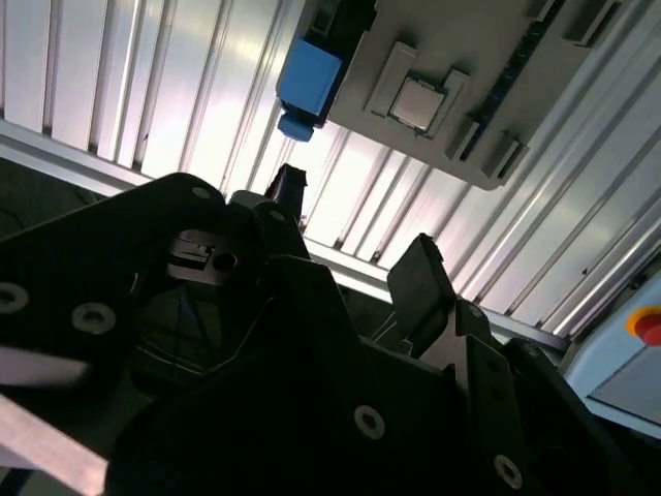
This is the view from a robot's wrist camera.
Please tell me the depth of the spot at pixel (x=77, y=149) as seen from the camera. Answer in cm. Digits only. 36.5
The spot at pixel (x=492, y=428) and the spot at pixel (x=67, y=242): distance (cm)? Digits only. 8.4
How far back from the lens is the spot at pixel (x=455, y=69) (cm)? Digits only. 30.3
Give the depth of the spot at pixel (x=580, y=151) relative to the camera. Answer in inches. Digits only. 13.7
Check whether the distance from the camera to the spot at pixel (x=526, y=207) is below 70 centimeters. yes
